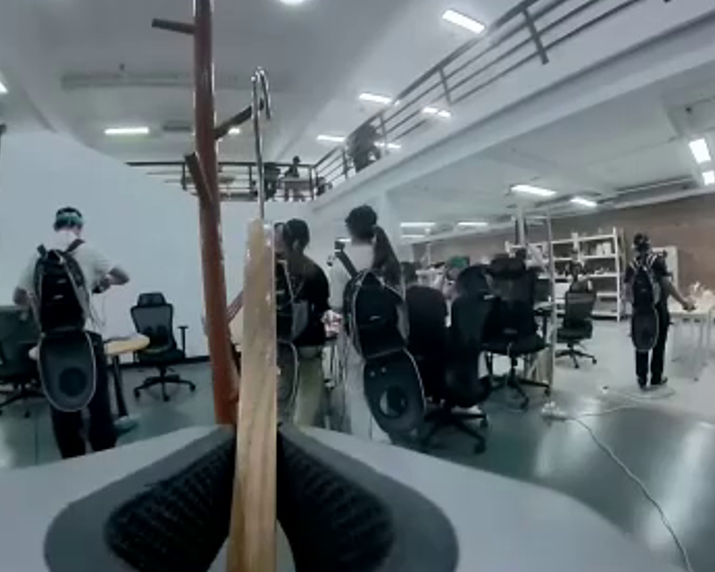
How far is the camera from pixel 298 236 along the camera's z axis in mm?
2065

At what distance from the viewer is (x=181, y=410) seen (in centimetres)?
281.5

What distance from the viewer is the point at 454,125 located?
12.388 ft

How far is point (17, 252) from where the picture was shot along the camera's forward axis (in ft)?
9.040

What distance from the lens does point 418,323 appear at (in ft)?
7.701

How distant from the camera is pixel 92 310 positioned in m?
1.431

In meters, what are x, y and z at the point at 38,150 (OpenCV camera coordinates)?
(-4.713, -2.120, 2.895)

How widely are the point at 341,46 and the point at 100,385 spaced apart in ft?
22.075

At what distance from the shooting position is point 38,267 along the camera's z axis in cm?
115.2

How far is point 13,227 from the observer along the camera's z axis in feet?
8.880

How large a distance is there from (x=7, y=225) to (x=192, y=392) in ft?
12.486

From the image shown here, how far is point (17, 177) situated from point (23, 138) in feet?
2.325

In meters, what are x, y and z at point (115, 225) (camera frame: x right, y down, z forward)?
(-3.537, -0.901, 3.663)

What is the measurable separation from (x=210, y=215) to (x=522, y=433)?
108.83 inches

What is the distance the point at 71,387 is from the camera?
1298 mm

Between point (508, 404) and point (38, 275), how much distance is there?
12.294 ft

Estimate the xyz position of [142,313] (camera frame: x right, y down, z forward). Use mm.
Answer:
(-2625, 376, 3262)

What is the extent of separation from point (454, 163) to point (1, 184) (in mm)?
6643
